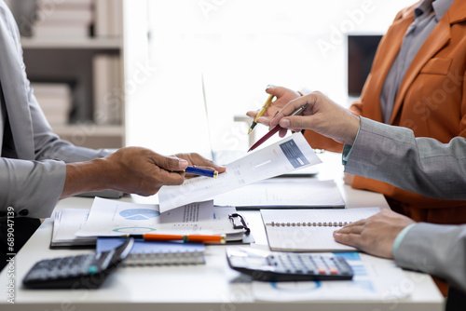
[request] Say how far the ballpoint pen seen at (x=181, y=237) is from the black calculator seen at (x=289, y=265). (in meters) Tell me briefly.
[reply] Around 0.19 m.
[request] Straight-line distance, the spiral notebook seen at (x=309, y=228) to the document seen at (x=242, y=171) in meters? Tell me briefly.
[reply] ~0.16 m
[request] Which of these is bigger in the real scene: the document seen at (x=242, y=171) or the ballpoint pen seen at (x=181, y=237)? Tell me briefly.
[reply] The bigger one is the document.
[request] Longest side of the black calculator seen at (x=289, y=265) — how long in meters? Tell me briefly.
[reply] Maybe 0.17 m.
[request] Is the document seen at (x=242, y=171) nearer to the camera than the black calculator seen at (x=289, y=265), or the other way round? Tell me briefly.
[reply] That would be the black calculator.
[request] Before I go further, how long is the spiral notebook seen at (x=309, y=228) in meters? Tell me briefly.
[reply] close to 0.19 m
